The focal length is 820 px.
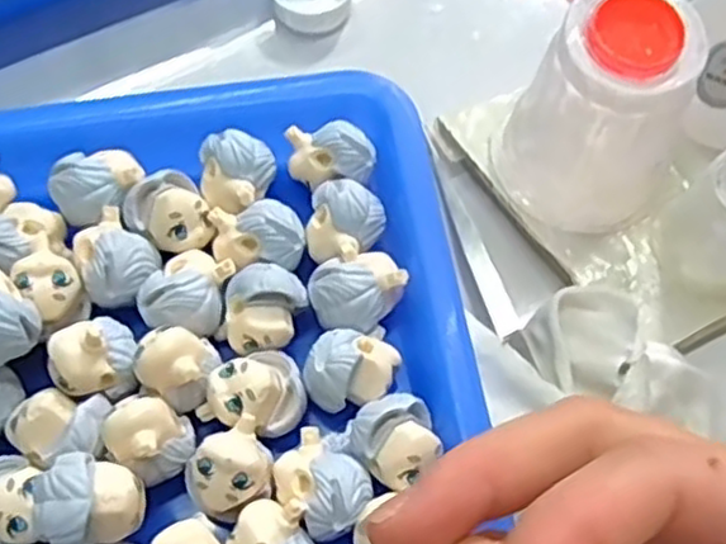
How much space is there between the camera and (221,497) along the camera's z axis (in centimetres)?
21.3

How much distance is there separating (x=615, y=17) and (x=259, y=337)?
13.4 cm

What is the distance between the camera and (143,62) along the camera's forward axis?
309 millimetres

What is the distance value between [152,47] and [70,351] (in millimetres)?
135

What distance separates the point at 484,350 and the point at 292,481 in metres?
0.070

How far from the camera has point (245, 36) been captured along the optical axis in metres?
0.314

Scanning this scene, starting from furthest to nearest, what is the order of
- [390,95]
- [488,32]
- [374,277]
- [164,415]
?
[488,32], [390,95], [374,277], [164,415]

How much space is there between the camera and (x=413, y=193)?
0.256 meters

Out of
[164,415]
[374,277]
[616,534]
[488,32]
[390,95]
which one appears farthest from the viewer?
[488,32]

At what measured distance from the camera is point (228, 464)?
211 mm

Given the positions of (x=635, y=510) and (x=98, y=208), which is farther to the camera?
(x=98, y=208)

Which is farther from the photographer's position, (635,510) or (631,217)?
(631,217)

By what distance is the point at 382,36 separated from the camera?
31.5cm

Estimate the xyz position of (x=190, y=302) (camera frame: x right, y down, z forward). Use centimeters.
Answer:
(-5.0, 0.9, 23.9)

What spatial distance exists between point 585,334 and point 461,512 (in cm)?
11.5

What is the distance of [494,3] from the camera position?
12.64 inches

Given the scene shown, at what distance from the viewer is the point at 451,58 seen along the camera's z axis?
0.311 m

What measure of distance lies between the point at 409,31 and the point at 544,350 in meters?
0.139

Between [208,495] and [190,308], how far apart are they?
5.5cm

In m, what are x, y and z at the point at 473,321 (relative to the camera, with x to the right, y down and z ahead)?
(0.034, 0.015, 0.251)

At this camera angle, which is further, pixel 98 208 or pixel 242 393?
pixel 98 208

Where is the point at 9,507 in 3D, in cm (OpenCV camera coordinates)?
(-9.0, 6.0, 20.9)

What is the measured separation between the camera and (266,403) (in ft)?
0.742
